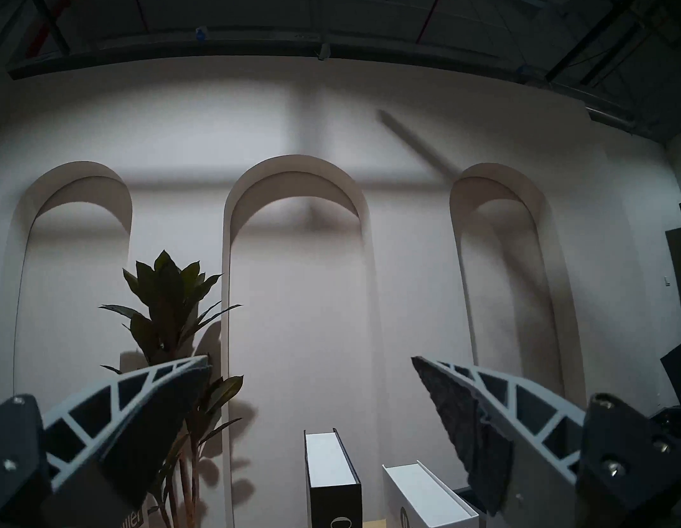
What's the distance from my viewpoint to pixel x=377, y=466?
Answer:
around 1.55 m
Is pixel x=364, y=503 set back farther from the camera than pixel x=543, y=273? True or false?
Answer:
false
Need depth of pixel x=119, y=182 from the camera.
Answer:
around 1.71 m
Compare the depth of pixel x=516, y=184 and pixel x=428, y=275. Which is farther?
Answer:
pixel x=516, y=184
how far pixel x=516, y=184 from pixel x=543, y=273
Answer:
around 0.64 m
